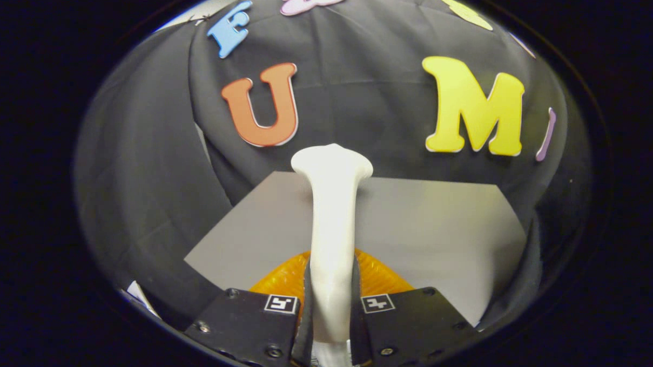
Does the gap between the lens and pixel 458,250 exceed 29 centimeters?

Nope

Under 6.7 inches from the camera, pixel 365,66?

Nope

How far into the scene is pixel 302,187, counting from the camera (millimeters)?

313 millimeters

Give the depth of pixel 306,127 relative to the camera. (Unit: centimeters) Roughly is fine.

51 centimeters

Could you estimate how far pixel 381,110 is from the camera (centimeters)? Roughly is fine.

42 centimeters

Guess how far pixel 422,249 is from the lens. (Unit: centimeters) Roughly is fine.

16 centimeters

